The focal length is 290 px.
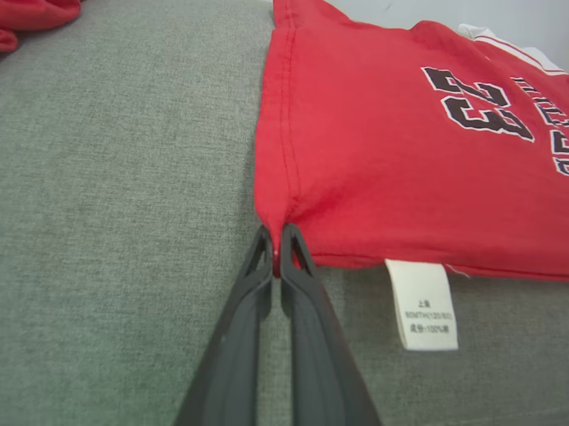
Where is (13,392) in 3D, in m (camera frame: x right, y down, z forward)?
(-0.086, 0.057, 0.083)

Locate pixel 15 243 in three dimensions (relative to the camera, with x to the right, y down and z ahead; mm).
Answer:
(-104, 12, 103)

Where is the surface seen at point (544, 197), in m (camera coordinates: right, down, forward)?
(0.160, -0.010, 0.177)

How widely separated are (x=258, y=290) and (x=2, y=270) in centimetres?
10.0

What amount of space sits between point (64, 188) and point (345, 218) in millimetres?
124

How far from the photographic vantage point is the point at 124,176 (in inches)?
4.99

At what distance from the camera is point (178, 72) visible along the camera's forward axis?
6.82 inches

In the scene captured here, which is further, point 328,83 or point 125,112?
point 328,83

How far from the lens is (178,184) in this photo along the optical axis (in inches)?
5.13

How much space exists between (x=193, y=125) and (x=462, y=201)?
15.1cm

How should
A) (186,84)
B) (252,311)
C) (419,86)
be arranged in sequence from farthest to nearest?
(419,86) > (186,84) > (252,311)

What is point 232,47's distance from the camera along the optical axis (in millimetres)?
205

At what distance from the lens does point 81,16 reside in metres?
0.197

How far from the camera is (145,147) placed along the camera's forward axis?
0.450ft

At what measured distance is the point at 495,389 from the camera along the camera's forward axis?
0.129 meters

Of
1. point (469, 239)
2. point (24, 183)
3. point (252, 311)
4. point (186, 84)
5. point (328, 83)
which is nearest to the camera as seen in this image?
point (252, 311)

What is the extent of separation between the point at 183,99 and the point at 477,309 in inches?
7.47

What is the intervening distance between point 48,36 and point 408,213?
0.248 m

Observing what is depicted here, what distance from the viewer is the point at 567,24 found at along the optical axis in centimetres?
54.7

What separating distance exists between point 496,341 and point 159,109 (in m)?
0.207

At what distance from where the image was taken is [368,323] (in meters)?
0.128

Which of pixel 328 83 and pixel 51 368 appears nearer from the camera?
pixel 51 368

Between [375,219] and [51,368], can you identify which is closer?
[51,368]
